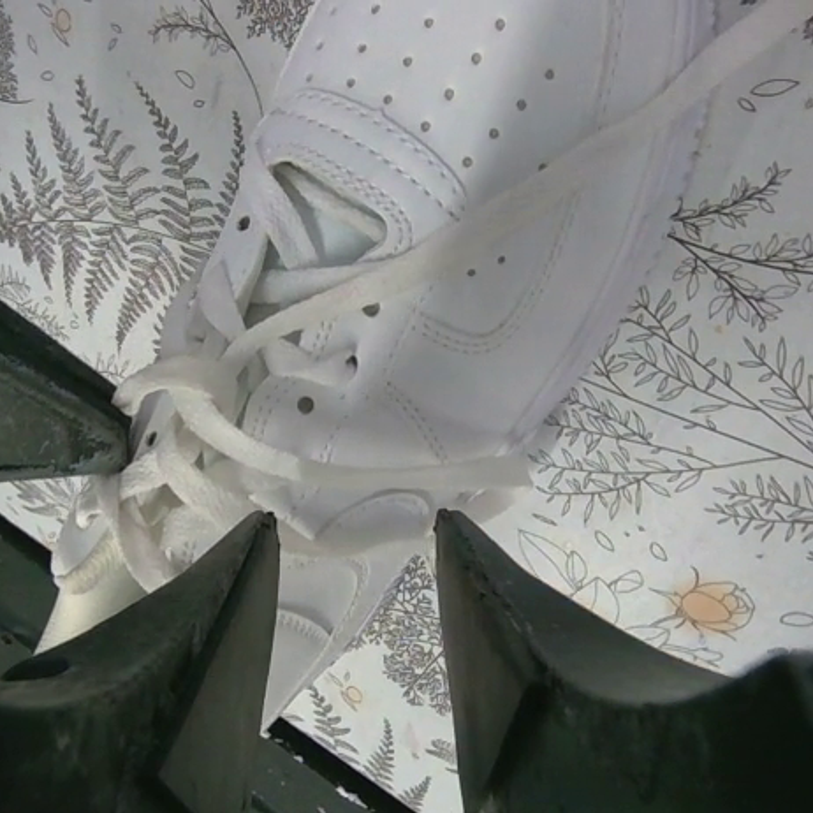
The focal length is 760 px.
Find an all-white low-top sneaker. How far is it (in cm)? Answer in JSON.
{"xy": [396, 315], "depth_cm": 16.3}
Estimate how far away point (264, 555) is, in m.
0.129
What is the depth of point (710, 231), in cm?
18.8
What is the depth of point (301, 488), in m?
0.169
